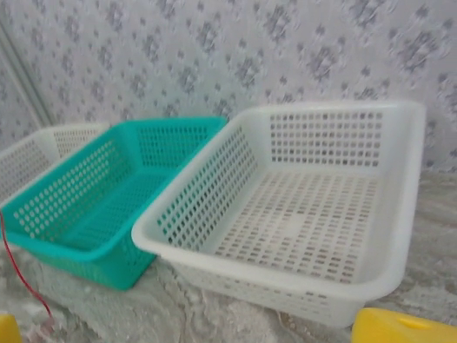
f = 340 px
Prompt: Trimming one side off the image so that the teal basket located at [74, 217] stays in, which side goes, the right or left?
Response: Right.

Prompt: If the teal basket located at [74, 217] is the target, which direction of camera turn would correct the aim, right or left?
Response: Left.

